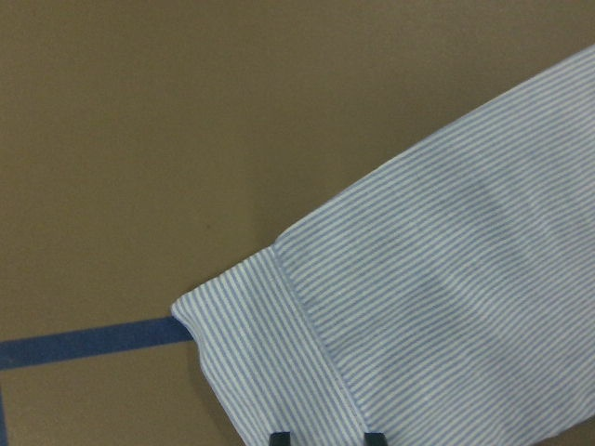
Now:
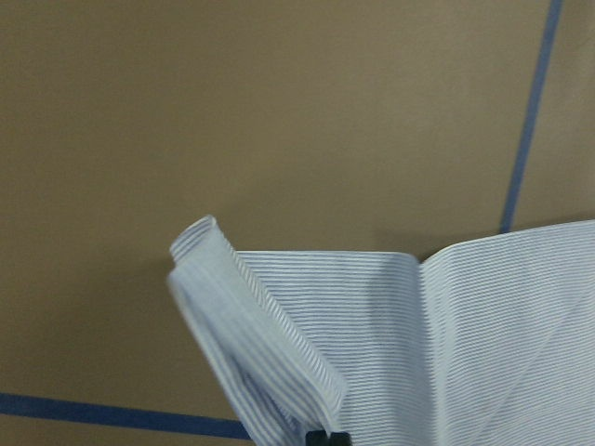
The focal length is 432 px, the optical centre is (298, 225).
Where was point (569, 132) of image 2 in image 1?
out of view
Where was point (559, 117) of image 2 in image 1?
out of view
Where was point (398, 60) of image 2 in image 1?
out of view
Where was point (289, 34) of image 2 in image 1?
out of view
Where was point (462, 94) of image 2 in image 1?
out of view
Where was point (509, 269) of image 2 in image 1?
out of view
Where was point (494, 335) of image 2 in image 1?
out of view
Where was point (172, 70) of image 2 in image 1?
out of view
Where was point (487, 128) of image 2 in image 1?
out of view
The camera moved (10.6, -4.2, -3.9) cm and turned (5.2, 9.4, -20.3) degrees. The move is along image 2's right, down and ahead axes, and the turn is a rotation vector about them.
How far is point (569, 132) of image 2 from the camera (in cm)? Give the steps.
Same point in image 1: out of view, so can't triangulate
Estimated depth: about 32.3 cm
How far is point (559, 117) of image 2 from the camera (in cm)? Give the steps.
Same point in image 1: out of view, so can't triangulate
Estimated depth: about 31.9 cm
